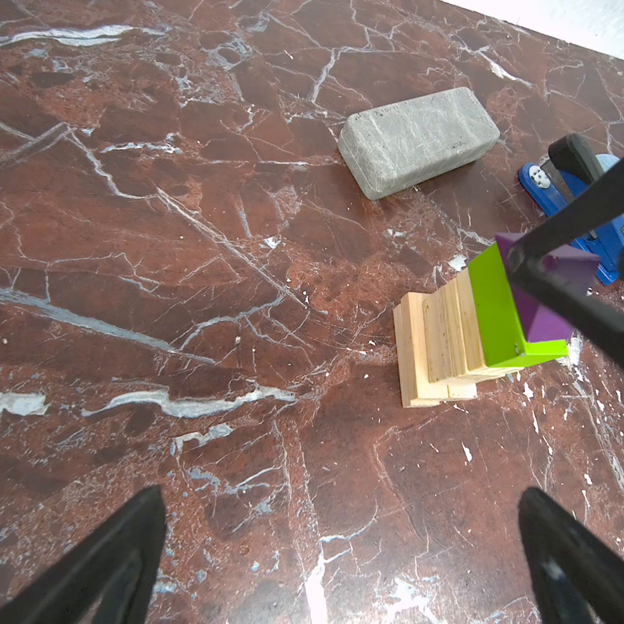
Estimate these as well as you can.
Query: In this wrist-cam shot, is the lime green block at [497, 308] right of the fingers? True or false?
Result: true
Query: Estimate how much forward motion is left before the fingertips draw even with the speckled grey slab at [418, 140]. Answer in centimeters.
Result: 28.8 centimeters
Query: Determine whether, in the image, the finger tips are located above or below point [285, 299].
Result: below
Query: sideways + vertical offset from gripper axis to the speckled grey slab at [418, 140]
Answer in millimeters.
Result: 71 millimeters to the right; 74 millimeters up
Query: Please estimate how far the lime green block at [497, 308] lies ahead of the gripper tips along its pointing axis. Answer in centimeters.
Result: 10.9 centimeters
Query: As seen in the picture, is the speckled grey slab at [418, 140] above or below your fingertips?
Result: above
